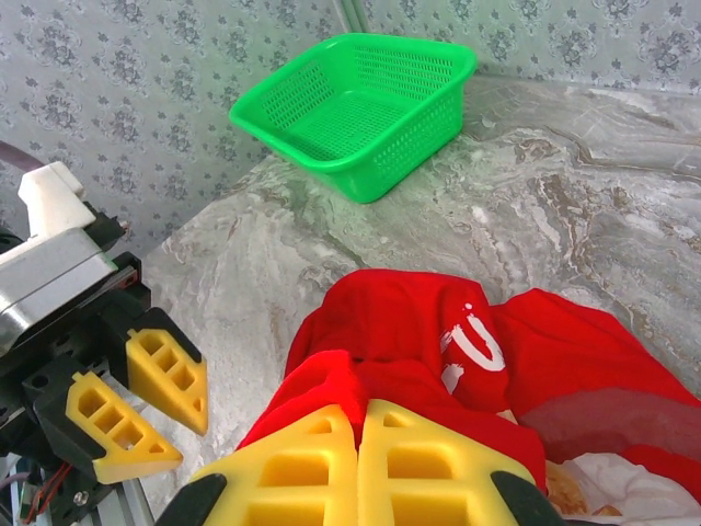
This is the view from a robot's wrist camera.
depth separation the spot at x=629, y=370 to the spot at x=422, y=79 - 0.341 metres
estimated depth of the basket at x=362, y=104 - 0.754 metres
the spot at x=275, y=478 camera depth - 0.071 metres
